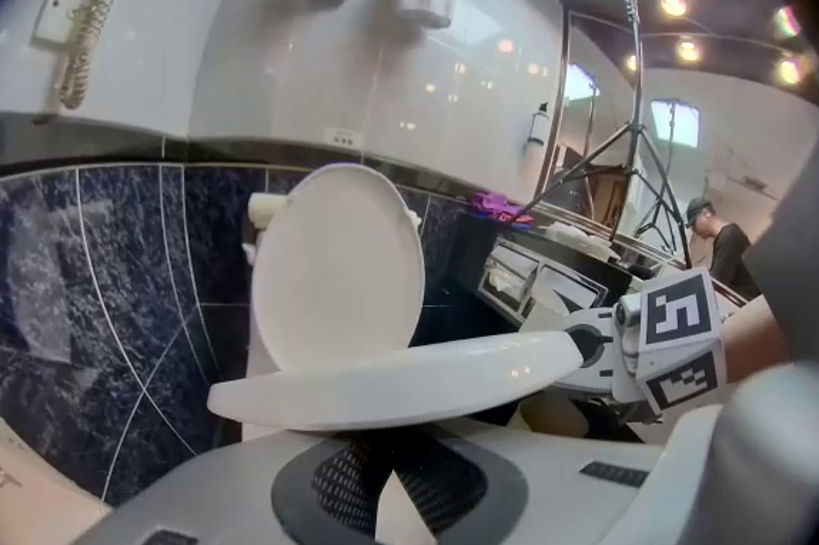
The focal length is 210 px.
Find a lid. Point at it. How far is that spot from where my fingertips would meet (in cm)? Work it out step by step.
Where the fingertips would meet: at (404, 396), depth ≈ 11.0 cm
Lid: at (338, 284), depth ≈ 42.7 cm
Ahead = object depth - fingertip depth = 42.7 - 11.0 = 31.7 cm
Right of the fingertips ≈ -11.1 cm
Down from the fingertips ≈ -8.0 cm
Distance = √(ahead² + right² + down²) = √(31.7² + (-11.1)² + (-8.0)²) = 34.5 cm
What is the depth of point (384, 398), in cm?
6.3
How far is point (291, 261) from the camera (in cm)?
37.9
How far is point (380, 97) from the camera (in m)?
0.445
